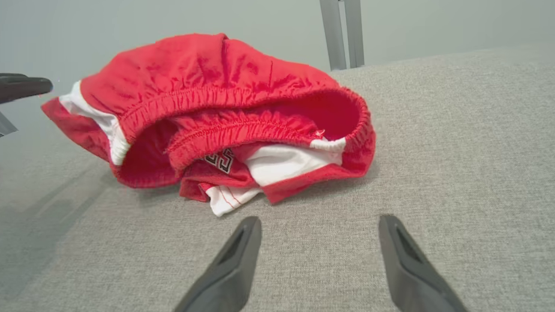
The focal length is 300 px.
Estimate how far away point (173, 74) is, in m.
0.201
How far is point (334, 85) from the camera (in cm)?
18.4
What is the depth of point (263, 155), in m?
0.195
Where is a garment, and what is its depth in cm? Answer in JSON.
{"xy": [216, 118], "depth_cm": 19.3}
